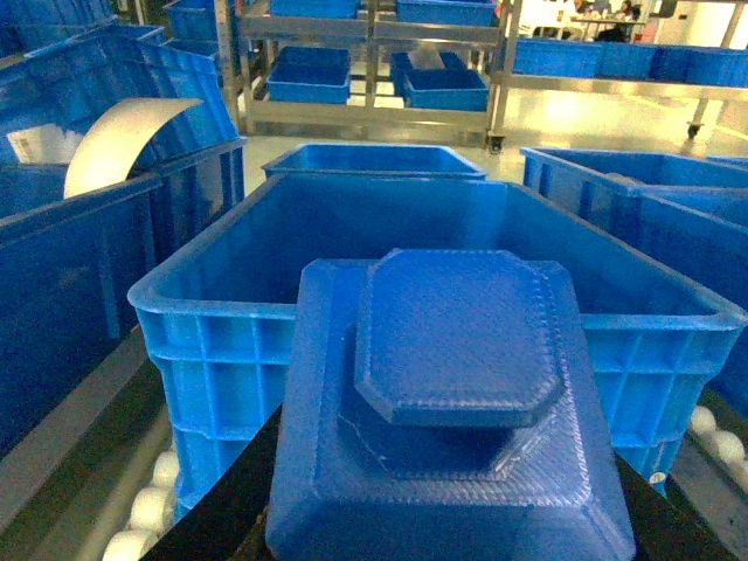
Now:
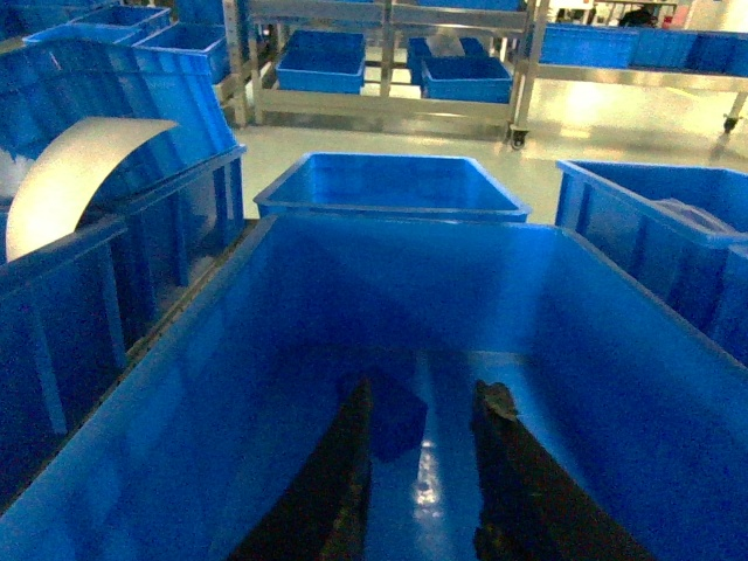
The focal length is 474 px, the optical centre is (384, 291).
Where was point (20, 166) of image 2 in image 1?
[69, 140]
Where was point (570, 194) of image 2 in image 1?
[533, 175]
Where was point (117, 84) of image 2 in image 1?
[149, 75]
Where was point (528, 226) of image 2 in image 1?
[485, 182]
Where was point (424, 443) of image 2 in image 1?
hidden
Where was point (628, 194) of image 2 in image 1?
[574, 166]
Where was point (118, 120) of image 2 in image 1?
[155, 99]
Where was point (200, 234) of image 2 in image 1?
[211, 208]
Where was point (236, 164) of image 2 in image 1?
[239, 152]
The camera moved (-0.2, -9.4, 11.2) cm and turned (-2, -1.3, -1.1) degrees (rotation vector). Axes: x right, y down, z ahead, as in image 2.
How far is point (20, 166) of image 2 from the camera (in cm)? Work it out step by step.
In image 1: (69, 140)
Lens distortion: small
Without the rotation = (69, 140) rotated by (2, 1.3, 1.1) degrees = (84, 118)
Disparity in x = 84 - 20 = 64 px
Pixels from centre = 84 - 384 = -300 px
Depth = (focal length × move right - pixels from centre × move ahead) / disparity = (474 × (-0.2) - (-300) × 11.2) / 64 = (-94.8 - (-3360)) / 64 = 3265.2 / 64 = 51.0 cm
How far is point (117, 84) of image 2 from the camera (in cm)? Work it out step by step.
In image 1: (149, 75)
Lens distortion: small
Without the rotation = (149, 75) rotated by (2, 1.3, 1.1) degrees = (163, 53)
Disparity in x = 163 - 117 = 46 px
Pixels from centre = 163 - 384 = -221 px
Depth = (focal length × move right - pixels from centre × move ahead) / disparity = (474 × (-0.2) - (-221) × 11.2) / 46 = (-94.8 - (-2475.2)) / 46 = 2380.4 / 46 = 51.7 cm
